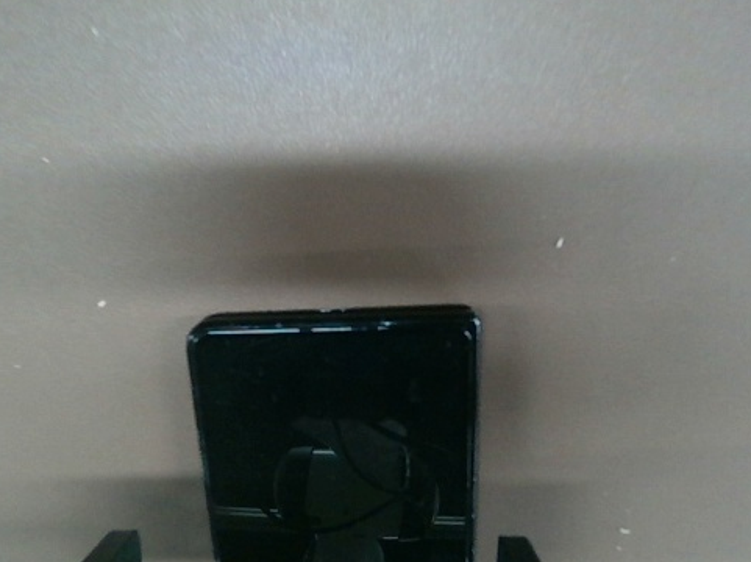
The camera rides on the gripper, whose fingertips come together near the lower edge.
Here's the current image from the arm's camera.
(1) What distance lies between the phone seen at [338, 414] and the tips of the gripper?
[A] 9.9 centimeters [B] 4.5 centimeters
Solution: B
